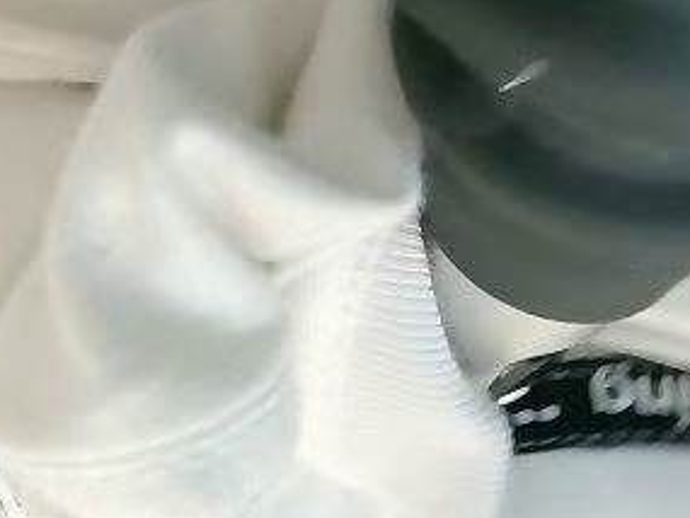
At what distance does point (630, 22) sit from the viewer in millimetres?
79

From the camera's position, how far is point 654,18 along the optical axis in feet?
0.258

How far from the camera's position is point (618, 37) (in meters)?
0.080

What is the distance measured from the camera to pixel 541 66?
84mm
